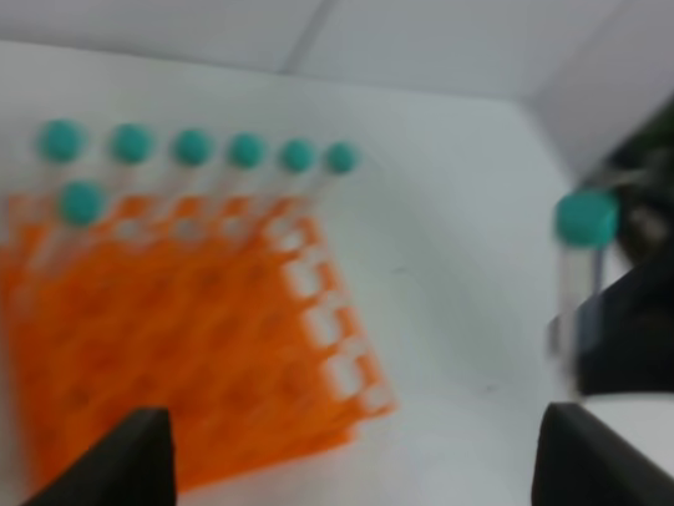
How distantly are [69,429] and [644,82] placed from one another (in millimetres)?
898

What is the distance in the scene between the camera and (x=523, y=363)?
2.192 ft

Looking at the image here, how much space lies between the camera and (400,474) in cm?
52.1

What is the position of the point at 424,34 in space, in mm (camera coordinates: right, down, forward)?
(86, -215, 754)

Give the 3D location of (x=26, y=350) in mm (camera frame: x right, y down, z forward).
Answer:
(-170, 54, 416)

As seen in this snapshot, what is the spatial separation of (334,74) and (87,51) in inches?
9.49

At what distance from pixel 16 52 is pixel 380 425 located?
15.15 inches

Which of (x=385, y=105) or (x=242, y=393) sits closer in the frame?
(x=242, y=393)

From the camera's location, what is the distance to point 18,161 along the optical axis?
0.51 meters

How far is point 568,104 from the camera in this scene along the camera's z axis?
0.99m

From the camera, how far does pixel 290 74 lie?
72.8 centimetres

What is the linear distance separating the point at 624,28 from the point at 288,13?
451 mm

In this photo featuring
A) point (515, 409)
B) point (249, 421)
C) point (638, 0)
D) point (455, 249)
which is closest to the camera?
point (249, 421)

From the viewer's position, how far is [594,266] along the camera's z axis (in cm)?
29.6

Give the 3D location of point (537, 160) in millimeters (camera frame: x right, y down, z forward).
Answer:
(241, -111, 914)

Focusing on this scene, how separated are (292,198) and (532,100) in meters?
0.55

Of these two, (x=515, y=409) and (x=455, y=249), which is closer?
(x=515, y=409)

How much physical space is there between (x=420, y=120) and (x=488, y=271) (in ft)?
0.65

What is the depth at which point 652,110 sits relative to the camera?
108.7 centimetres

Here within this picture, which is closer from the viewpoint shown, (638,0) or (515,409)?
(515,409)

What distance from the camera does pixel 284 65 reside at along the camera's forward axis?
712 millimetres

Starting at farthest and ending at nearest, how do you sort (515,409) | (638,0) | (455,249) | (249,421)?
(638,0), (455,249), (515,409), (249,421)

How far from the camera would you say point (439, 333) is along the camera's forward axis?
63.4 centimetres
